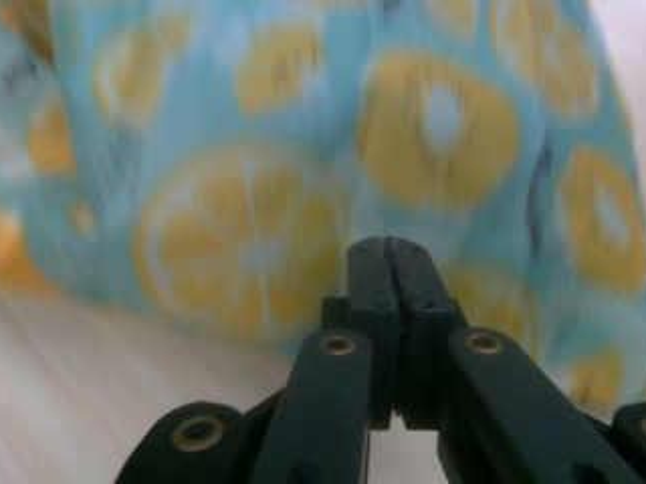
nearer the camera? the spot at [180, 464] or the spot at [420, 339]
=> the spot at [180, 464]
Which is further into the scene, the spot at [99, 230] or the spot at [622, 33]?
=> the spot at [622, 33]
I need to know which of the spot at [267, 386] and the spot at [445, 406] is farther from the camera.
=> the spot at [267, 386]
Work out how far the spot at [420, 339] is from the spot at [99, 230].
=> 0.107m
